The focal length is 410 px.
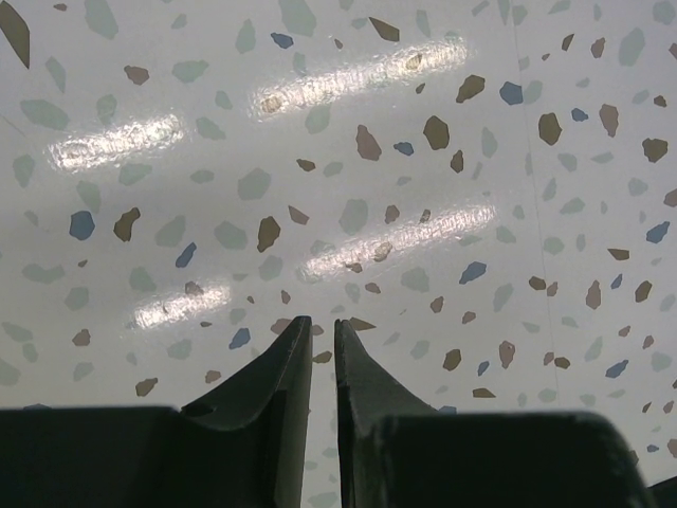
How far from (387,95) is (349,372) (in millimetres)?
173

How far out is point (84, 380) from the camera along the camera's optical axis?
0.765 feet

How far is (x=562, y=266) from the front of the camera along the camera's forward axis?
27.0cm

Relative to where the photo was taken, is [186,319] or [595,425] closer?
[595,425]

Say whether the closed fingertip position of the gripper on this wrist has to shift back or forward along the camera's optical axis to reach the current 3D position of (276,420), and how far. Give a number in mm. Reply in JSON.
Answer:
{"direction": "back", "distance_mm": 78}

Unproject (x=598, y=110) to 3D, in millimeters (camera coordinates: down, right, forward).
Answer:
(-88, 152, 246)

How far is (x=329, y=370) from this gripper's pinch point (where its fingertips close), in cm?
12.0

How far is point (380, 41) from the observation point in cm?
21.5

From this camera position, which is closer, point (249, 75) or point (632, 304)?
point (249, 75)

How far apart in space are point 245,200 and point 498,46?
163mm

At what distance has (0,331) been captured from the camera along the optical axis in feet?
0.715

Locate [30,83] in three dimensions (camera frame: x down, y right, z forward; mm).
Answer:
(-82, -149, 192)

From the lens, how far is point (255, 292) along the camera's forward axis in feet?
0.780

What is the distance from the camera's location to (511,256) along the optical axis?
0.261 m

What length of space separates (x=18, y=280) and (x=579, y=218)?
12.88 inches

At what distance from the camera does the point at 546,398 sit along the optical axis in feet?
0.971

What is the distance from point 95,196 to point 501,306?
0.808 feet

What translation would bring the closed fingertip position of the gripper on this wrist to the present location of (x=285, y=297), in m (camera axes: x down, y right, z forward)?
(-0.001, -0.027, 0.093)

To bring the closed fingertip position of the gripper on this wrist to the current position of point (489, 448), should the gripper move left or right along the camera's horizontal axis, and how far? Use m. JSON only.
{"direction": "right", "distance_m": 0.019}

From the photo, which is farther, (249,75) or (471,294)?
(471,294)

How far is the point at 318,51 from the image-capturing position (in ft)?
0.691

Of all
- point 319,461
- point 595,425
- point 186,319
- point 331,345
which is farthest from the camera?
point 319,461

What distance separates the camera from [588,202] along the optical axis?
26.1 centimetres

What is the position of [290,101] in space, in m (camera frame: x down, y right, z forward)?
(-0.082, -0.029, 0.215)

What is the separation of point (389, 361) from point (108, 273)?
0.173 meters

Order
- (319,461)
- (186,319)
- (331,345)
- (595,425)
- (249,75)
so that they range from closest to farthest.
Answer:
(595,425)
(249,75)
(186,319)
(331,345)
(319,461)
